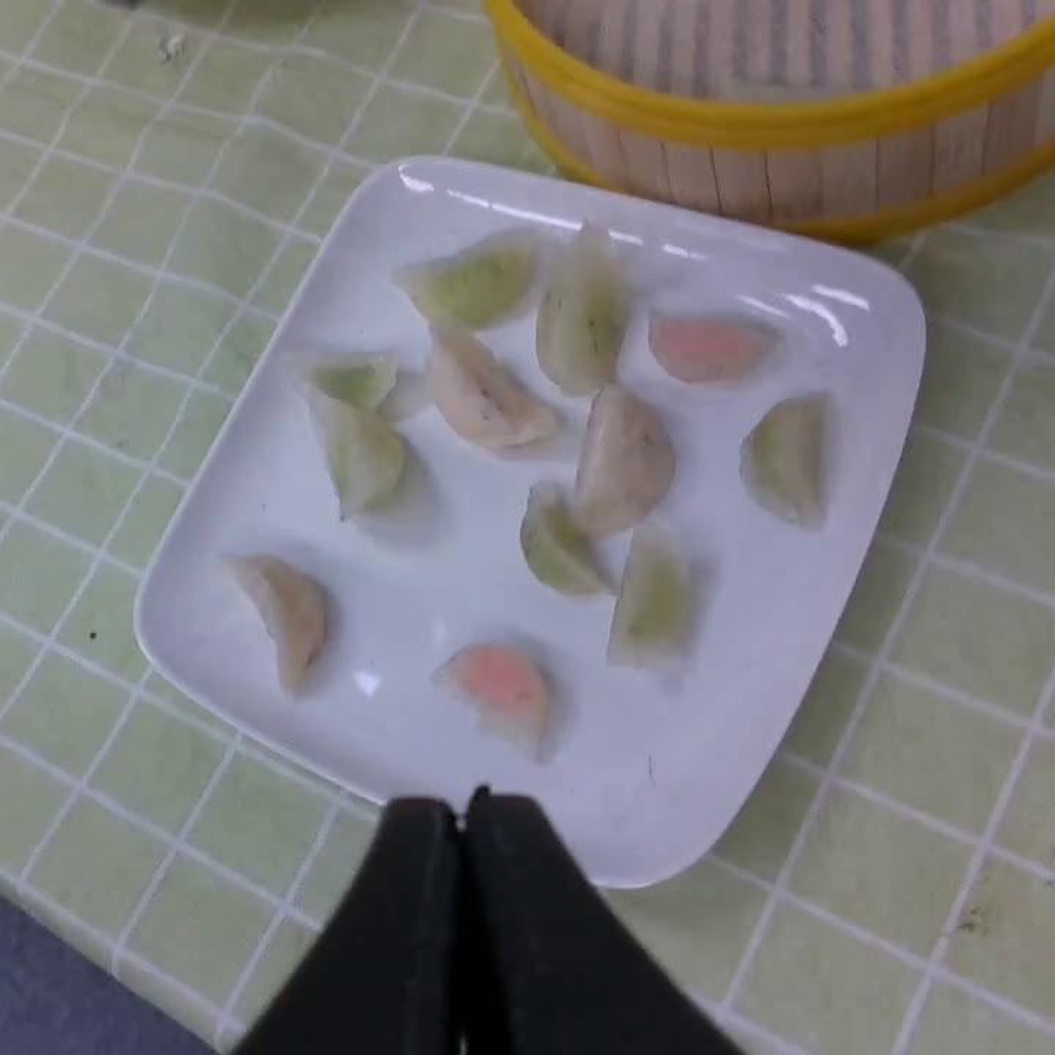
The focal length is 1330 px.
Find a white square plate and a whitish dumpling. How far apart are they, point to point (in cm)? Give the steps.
White square plate: pixel (663, 742), depth ≈ 44.2 cm
Whitish dumpling: pixel (624, 471), depth ≈ 47.1 cm
Offset across the image ≈ 9.2 cm
Depth offset = 47.1 − 44.2 = 2.9 cm
Distance = √(offset across the image² + depth offset²) = √(9.2² + 2.9²) = 9.6 cm
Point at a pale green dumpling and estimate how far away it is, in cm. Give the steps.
Pixel: (462, 287)
Edge pixels: (414, 307), (533, 265)
Apparent span = √((533 − 414)² + (307 − 265)²) = 126 px
Physical span ≈ 4.9 cm
Depth = focal length × physical span ÷ apparent span = 1330 × 4.9 ÷ 126 = 51.7 cm
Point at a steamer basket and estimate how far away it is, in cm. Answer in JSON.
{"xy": [838, 119], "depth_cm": 43.1}
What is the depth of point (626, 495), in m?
0.470
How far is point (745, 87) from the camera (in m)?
0.496
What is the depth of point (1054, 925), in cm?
39.2
